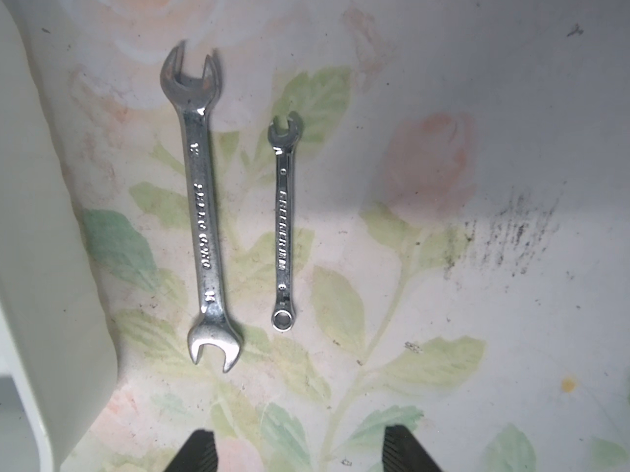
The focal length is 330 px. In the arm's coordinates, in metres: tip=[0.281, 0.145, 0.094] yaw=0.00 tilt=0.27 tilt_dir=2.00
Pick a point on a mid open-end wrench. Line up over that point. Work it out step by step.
Mid open-end wrench: pixel (193, 93)
Going straight down, the gripper lands at: (308, 316)
Gap right in the image ≈ -0.055 m
Gap up in the image ≈ 0.103 m
Image right, in the arm's axes = (cos(yaw), sin(yaw)) = (cos(0.00), sin(0.00)) = (1.000, 0.000)
Image up, in the arm's axes = (-sin(yaw), cos(yaw)) = (0.000, 1.000)
Move = gap right × image right + gap up × image up = -0.055 × (1.000, 0.000) + 0.103 × (0.000, 1.000) = (-0.055, 0.103) m
New position = tip + move = (0.281, 0.145) + (-0.055, 0.103) = (0.226, 0.248) m
Length of the move = √((-0.055)² + 0.103²) = 0.117 m
Lined up already (within 0.02 m)? 0.117 ≥ 0.02, so no
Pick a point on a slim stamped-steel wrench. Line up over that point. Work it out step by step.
Slim stamped-steel wrench: pixel (281, 140)
Going straight down, the gripper lands at: (308, 316)
Gap right in the image ≈ -0.014 m
Gap up in the image ≈ 0.083 m
Image right, in the arm's axes = (cos(yaw), sin(yaw)) = (cos(0.00), sin(0.00)) = (1.000, 0.000)
Image up, in the arm's axes = (-sin(yaw), cos(yaw)) = (0.000, 1.000)
Move = gap right × image right + gap up × image up = -0.014 × (1.000, 0.000) + 0.083 × (0.000, 1.000) = (-0.014, 0.083) m
New position = tip + move = (0.281, 0.145) + (-0.014, 0.083) = (0.267, 0.228) m
Length of the move = √((-0.014)² + 0.083²) = 0.084 m
Lined up already (within 0.02 m)? 0.084 ≥ 0.02, so no
